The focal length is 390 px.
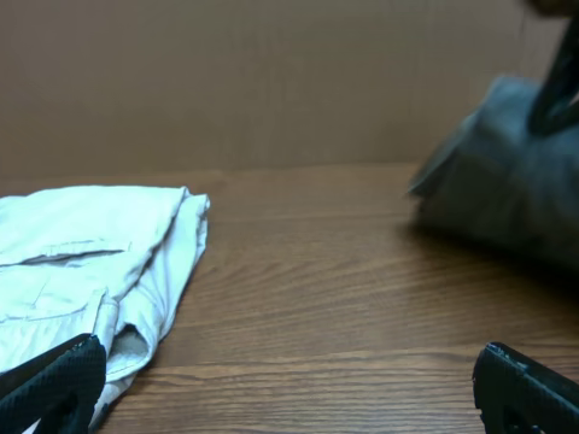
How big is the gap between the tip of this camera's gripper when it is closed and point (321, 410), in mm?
192

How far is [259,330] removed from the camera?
322mm

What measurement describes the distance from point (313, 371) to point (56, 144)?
0.51m

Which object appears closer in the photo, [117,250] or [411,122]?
[117,250]

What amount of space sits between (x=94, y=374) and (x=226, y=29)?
1.647ft

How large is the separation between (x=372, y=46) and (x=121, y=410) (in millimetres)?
504

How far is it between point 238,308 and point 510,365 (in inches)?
11.19

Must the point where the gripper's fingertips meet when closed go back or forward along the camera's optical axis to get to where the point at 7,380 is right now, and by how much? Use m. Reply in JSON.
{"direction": "back", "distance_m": 0.027}

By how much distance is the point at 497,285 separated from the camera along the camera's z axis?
0.36 metres

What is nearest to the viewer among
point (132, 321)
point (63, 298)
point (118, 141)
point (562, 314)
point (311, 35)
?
point (132, 321)

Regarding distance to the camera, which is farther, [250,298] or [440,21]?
[440,21]

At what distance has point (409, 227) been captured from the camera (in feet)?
1.50

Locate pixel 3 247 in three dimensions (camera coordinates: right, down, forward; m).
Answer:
(-0.259, 0.028, 0.354)

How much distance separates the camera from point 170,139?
1.906 feet

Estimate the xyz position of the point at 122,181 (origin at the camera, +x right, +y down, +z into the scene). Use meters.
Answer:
(-0.247, -0.053, 0.581)

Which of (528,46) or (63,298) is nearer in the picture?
(63,298)

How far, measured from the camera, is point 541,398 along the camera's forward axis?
0.234ft

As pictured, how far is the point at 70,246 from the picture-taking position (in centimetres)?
34.8

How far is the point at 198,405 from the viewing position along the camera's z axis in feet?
0.87

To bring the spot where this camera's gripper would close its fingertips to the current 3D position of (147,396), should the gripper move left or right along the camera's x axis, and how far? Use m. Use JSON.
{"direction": "left", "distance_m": 0.099}

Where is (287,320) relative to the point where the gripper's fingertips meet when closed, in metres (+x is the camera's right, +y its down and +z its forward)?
(-0.002, 0.054, 0.238)

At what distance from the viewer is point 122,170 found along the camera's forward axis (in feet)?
1.98

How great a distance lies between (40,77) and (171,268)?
364 mm

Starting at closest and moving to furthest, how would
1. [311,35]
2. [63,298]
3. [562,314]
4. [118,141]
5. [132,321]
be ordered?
[132,321], [63,298], [562,314], [311,35], [118,141]

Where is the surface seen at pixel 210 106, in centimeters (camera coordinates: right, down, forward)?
(-11.3, -15.7, 55.9)

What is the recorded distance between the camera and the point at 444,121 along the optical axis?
595 millimetres

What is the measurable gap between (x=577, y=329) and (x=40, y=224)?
0.49 meters
